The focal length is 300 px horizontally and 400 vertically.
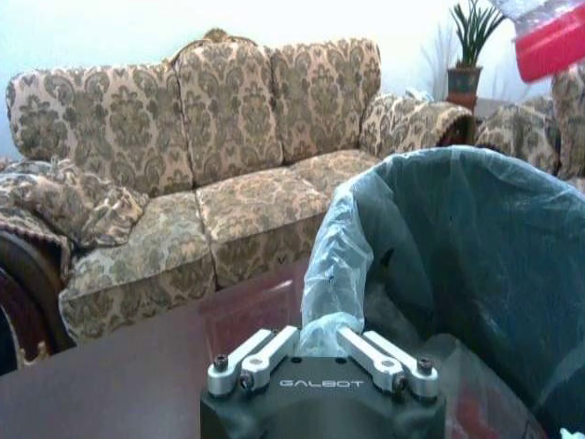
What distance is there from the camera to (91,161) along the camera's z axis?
4.901 feet

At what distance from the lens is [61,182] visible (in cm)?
120.5

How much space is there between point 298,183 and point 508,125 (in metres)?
1.04

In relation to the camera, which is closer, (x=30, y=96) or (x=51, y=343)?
(x=51, y=343)

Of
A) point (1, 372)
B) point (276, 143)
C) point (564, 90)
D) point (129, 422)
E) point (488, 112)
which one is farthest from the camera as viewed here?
point (488, 112)

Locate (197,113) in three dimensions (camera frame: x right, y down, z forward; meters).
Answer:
(-0.521, -0.439, 1.671)

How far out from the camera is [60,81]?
1432 mm

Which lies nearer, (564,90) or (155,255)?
(155,255)

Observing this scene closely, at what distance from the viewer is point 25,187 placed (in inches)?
44.31

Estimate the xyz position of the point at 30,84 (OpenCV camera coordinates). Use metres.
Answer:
(-1.198, -0.463, 1.390)

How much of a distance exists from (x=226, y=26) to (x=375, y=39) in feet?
3.74

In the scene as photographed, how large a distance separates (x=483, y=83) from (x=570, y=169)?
183.6 cm

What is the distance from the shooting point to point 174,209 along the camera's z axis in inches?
57.75

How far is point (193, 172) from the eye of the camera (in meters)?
1.68

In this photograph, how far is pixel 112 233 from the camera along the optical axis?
1221 mm

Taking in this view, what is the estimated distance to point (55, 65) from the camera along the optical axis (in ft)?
5.33

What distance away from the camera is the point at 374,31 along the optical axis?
2300 mm

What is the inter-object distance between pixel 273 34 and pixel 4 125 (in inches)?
61.42

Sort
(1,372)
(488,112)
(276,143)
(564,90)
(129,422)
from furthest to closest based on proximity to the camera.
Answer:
(488,112)
(276,143)
(564,90)
(1,372)
(129,422)

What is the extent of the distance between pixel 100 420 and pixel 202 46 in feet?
4.96

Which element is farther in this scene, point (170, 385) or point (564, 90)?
point (564, 90)

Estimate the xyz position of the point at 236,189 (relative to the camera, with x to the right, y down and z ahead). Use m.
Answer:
(-0.292, -0.117, 1.573)

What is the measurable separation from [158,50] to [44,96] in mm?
621
